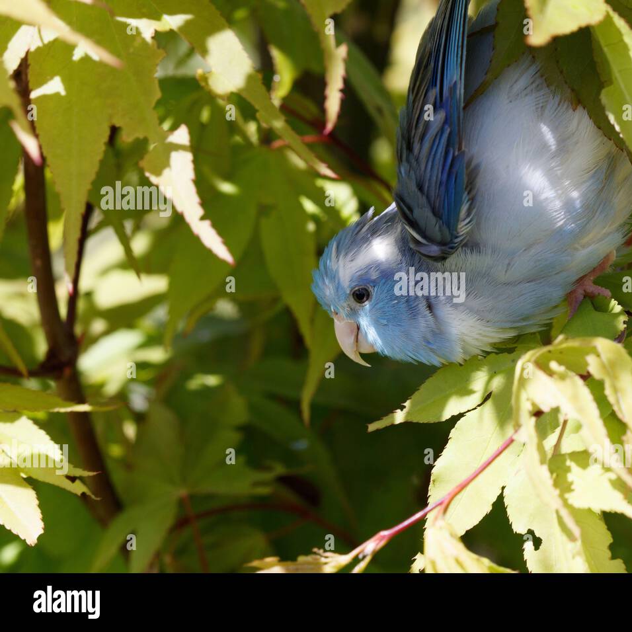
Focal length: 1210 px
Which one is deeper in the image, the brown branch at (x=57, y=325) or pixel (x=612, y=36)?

The brown branch at (x=57, y=325).

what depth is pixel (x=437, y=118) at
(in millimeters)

246 millimeters.

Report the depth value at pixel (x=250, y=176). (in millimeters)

277 millimeters.

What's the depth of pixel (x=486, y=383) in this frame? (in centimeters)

22.3 centimeters.

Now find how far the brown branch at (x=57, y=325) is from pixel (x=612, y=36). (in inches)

5.7 inches.

